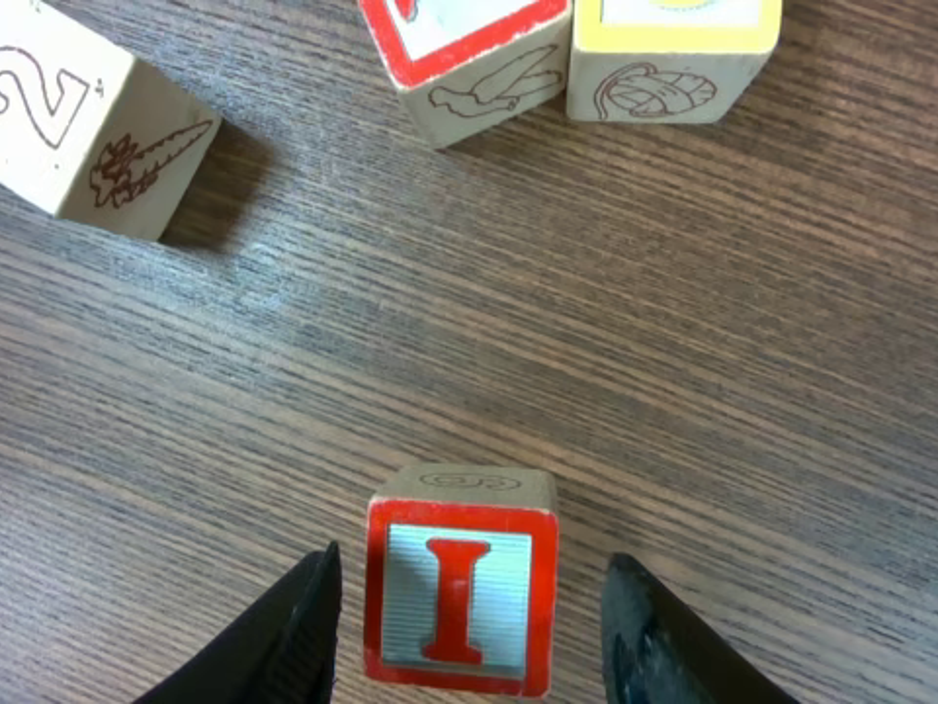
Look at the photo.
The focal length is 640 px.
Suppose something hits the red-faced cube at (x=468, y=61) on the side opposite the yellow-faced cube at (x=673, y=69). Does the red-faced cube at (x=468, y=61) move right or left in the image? right
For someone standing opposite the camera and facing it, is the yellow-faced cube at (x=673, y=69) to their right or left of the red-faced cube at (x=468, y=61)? left
